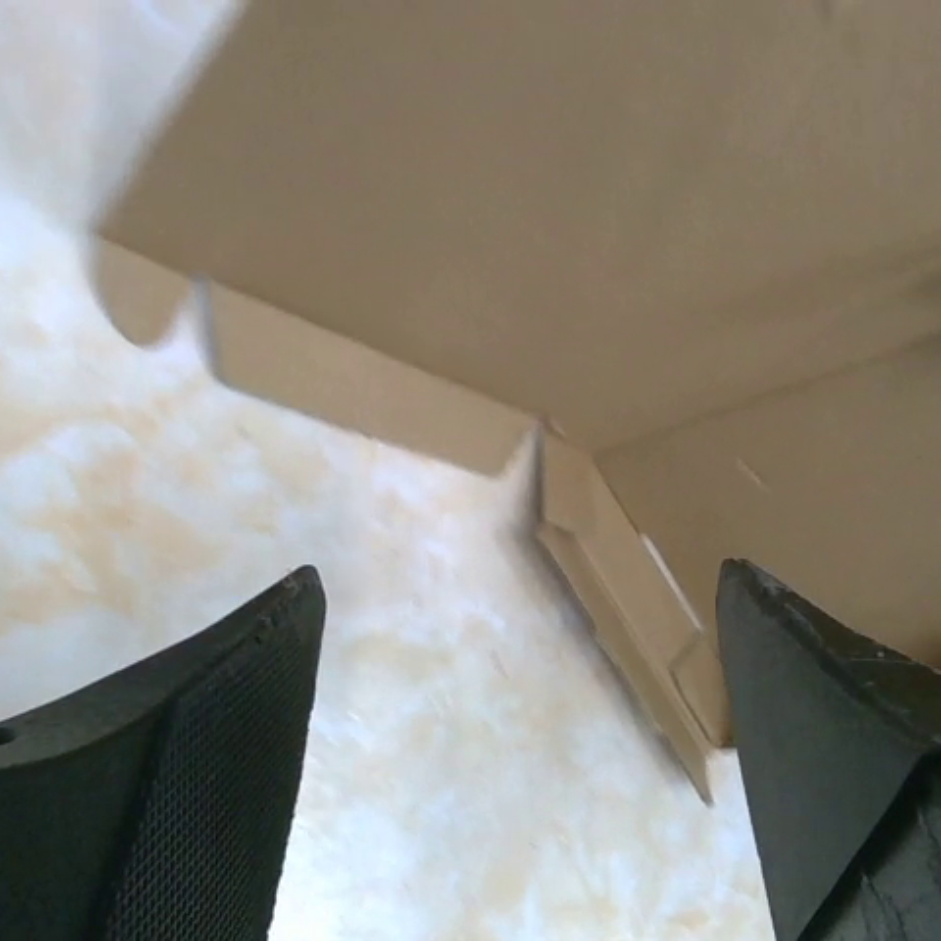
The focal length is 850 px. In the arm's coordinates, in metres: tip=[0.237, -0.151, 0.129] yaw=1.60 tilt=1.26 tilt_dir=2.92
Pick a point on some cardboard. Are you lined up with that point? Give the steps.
Cardboard: pixel (710, 234)
Where the gripper would land, going straight down: (260, 639)
Error right in the picture ≈ 0.057 m
Error up in the picture ≈ 0.093 m
Picture right, in the arm's axes = (cos(yaw), sin(yaw)) = (cos(1.60), sin(1.60)) = (-0.029, 1.000)
Picture up, in the arm's axes = (-sin(yaw), cos(yaw)) = (-1.000, -0.029)
Move = error right · picture right + error up · picture up = 0.057 · (-0.029, 1.000) + 0.093 · (-1.000, -0.029) = (-0.095, 0.054) m
New position = tip + move = (0.237, -0.151) + (-0.095, 0.054) = (0.142, -0.097) m
Distance to move = √((-0.095)² + 0.054²) = 0.109 m
Lined up (within 0.02 m)? 0.109 ≥ 0.02, so no
